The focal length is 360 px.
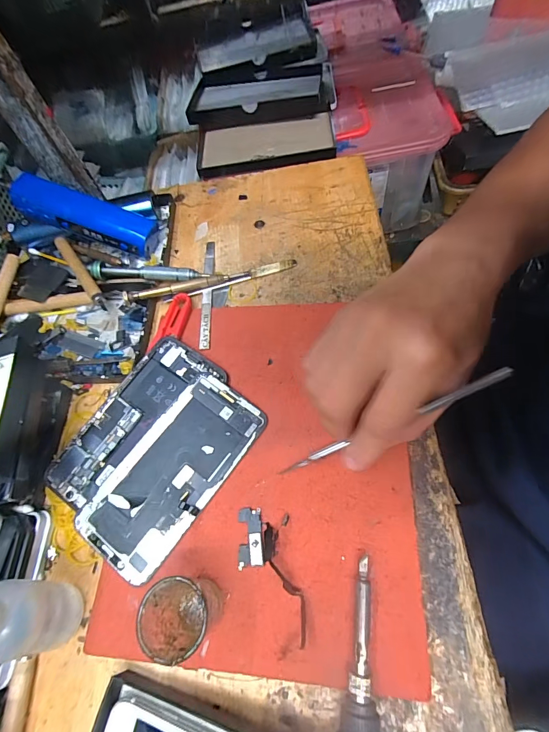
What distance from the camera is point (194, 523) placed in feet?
0.805

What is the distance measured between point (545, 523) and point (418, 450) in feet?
0.570

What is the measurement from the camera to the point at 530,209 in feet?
0.806

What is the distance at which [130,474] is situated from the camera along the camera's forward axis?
0.255 meters

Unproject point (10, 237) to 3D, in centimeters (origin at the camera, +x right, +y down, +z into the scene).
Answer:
(-27.4, -13.3, 36.9)

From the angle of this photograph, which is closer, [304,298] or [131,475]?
[131,475]

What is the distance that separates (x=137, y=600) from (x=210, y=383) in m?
0.149

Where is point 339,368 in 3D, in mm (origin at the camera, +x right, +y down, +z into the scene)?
(36, 2, 201)

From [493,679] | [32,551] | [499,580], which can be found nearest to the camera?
[493,679]

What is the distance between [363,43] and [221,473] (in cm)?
64.4

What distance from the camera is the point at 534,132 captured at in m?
0.291

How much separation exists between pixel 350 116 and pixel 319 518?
1.582 feet

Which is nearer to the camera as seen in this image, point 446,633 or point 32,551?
point 446,633

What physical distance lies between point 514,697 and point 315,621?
0.206 meters

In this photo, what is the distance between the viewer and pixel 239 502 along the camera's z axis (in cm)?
24.8

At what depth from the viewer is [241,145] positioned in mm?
486

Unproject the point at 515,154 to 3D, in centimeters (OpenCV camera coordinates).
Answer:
(19.2, -16.8, 28.9)

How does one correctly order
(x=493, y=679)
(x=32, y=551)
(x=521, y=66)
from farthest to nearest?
(x=521, y=66) > (x=32, y=551) > (x=493, y=679)

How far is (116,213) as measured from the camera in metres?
0.336

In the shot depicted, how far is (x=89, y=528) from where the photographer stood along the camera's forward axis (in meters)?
0.243

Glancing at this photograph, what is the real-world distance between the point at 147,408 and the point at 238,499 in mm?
99

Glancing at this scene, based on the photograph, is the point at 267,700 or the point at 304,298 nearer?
the point at 267,700

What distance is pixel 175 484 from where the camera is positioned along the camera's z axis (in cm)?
25.2
